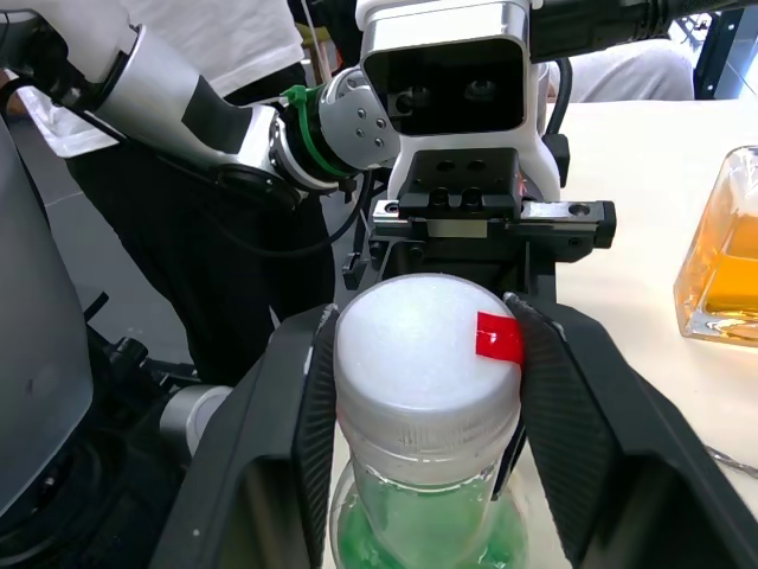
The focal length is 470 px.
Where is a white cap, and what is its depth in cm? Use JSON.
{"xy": [428, 408], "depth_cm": 7.7}
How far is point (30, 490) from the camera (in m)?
0.309
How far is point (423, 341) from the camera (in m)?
0.087
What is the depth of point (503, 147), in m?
0.144
